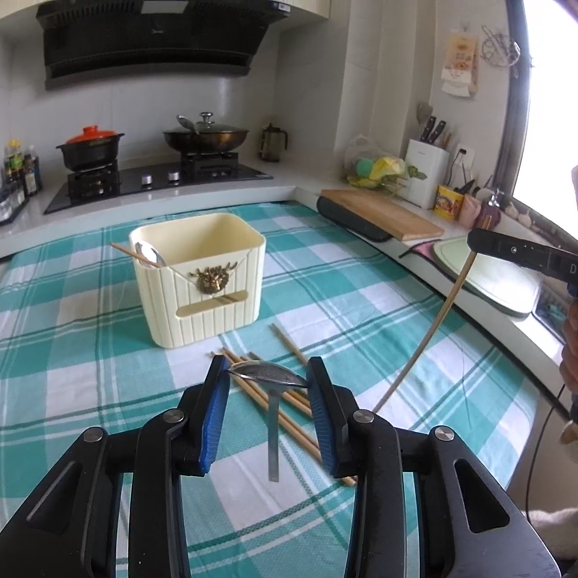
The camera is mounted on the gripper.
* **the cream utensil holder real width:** 6.0 inches
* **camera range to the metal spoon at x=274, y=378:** 4.1 inches
